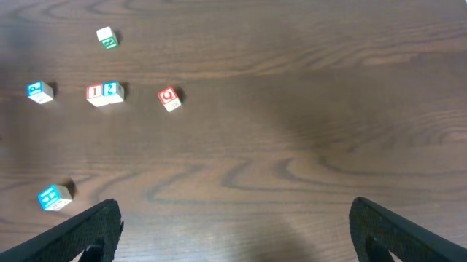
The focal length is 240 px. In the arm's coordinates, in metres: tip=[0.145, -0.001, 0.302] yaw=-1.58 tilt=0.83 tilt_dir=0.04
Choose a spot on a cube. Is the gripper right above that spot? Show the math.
Cube: pixel (54, 197)
Spot straight below the gripper: (243, 225)
Error right in the picture ≈ -0.310 m
Error up in the picture ≈ 0.040 m
Picture right, in the arm's axes = (cos(yaw), sin(yaw)) = (cos(-1.58), sin(-1.58)) = (-0.009, -1.000)
Picture up, in the arm's axes = (-sin(yaw), cos(yaw)) = (1.000, -0.009)
Move = error right * picture right + error up * picture up = -0.310 * (-0.009, -1.000) + 0.040 * (1.000, -0.009) = (0.043, 0.310) m
New position = tip + move = (0.145, -0.001) + (0.043, 0.310) = (0.188, 0.309) m
Distance to move = sqrt(0.043^2 + 0.310^2) = 0.313 m
Lined up (within 0.02 m)? 0.313 >= 0.02, so no
